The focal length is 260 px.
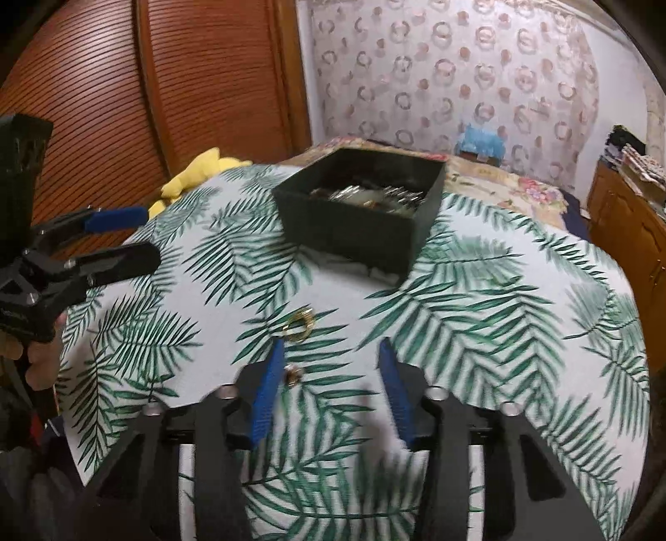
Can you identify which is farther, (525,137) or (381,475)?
(525,137)

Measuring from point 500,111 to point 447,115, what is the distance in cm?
42.8

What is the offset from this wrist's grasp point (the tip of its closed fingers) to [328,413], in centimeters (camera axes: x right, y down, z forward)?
(-0.3, 3.9, 0.3)

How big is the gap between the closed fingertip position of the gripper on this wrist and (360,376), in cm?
3.2

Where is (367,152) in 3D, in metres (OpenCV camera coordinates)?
(0.041, -0.146, 0.265)

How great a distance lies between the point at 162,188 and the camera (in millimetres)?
578

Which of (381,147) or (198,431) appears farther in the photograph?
(381,147)

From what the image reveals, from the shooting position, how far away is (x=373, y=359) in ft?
0.504

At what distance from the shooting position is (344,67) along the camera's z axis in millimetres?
1566

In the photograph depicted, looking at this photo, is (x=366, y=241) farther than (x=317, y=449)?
Yes

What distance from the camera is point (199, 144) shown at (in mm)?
832

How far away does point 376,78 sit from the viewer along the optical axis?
60.32 inches

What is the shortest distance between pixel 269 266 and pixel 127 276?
0.453ft

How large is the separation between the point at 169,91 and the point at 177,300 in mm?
934

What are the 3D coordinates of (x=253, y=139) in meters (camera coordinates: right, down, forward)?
(-0.376, -0.684, 1.068)

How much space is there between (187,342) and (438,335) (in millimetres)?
186

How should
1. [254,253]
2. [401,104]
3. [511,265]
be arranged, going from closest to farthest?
1. [511,265]
2. [254,253]
3. [401,104]

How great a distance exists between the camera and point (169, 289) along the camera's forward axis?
22.2 cm

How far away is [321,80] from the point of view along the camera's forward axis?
1.745m

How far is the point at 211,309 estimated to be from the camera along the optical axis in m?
0.198

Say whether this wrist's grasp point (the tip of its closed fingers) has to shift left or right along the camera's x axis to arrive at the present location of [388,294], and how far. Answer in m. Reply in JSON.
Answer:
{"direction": "right", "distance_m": 0.041}

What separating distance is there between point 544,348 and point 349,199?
213 mm

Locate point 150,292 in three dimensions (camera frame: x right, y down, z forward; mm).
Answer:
(-192, 12, 224)

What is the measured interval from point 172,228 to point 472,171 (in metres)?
1.247

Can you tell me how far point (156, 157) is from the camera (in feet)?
2.366

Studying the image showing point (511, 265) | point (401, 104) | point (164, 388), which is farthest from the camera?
point (401, 104)

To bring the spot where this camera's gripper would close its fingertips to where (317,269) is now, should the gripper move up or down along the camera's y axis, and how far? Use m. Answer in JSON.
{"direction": "up", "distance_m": 0.046}
